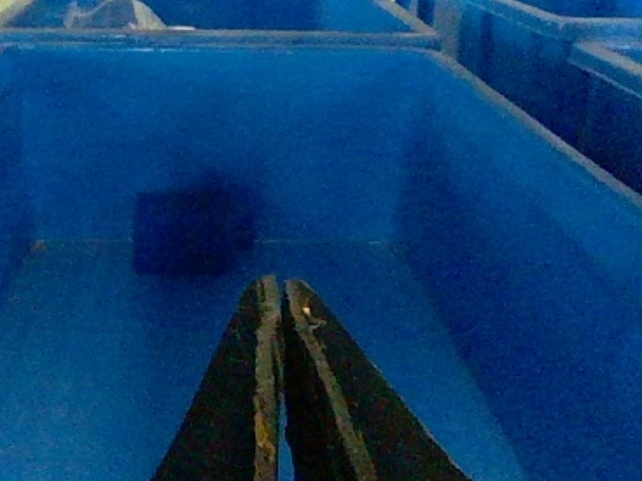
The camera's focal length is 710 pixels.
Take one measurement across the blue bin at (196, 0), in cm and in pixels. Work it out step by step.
Physical span ≈ 34.6 cm
Edges: (20, 0), (392, 2)
Span in pixels = √((392 - 20)² + (2 - 0)²) = 372 px
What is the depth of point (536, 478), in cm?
33.8
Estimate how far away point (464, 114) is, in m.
0.425
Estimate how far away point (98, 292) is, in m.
0.490
